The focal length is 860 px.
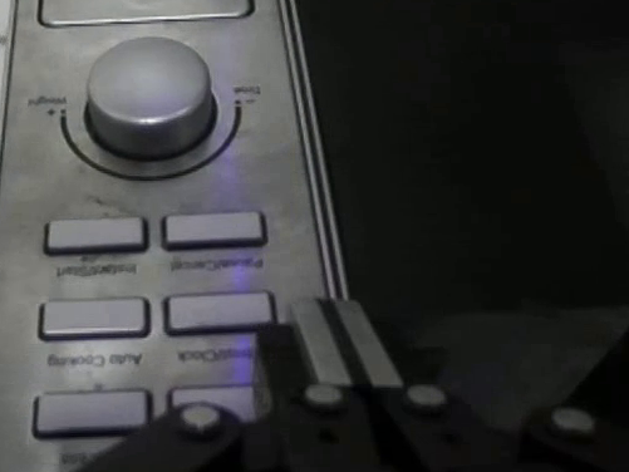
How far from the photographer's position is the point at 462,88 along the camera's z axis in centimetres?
23.1

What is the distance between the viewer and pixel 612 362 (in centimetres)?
19.1

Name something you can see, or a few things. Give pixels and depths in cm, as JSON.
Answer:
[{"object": "control panel", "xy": [143, 195], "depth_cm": 19.8}, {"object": "dark door", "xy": [497, 117], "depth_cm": 22.6}, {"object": "round knob", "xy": [151, 98], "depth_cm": 20.2}]

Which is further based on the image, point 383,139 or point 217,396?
point 383,139

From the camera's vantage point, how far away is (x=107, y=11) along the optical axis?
23.4cm

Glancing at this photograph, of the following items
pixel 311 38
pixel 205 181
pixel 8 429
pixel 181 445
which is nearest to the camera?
pixel 181 445

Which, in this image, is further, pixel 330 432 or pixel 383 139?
pixel 383 139

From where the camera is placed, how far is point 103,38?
0.747ft

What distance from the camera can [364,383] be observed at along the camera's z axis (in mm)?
134

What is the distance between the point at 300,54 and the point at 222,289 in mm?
77

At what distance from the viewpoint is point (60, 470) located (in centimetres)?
15.8

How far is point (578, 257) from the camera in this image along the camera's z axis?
0.672 ft

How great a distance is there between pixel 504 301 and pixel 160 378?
0.250 ft

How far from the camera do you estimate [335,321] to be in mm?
157

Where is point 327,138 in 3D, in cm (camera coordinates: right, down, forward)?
(0.2, -2.4, 21.6)

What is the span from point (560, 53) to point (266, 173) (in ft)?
0.29

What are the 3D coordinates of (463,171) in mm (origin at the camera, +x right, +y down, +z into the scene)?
(34, -15, 215)

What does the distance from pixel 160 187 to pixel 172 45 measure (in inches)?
1.48
